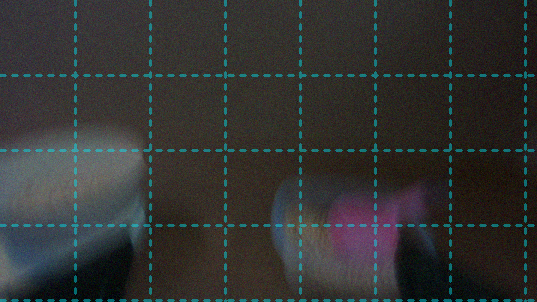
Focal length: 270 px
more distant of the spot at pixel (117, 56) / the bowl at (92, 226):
The spot at pixel (117, 56).
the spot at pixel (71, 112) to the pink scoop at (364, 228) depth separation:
308mm.
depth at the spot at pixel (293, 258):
250mm.
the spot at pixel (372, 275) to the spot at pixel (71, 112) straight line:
705mm.
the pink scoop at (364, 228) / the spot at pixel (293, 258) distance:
120mm.
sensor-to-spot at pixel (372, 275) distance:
258mm.
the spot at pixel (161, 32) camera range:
548mm.
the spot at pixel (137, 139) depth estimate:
611mm.
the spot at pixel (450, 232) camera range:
390mm.
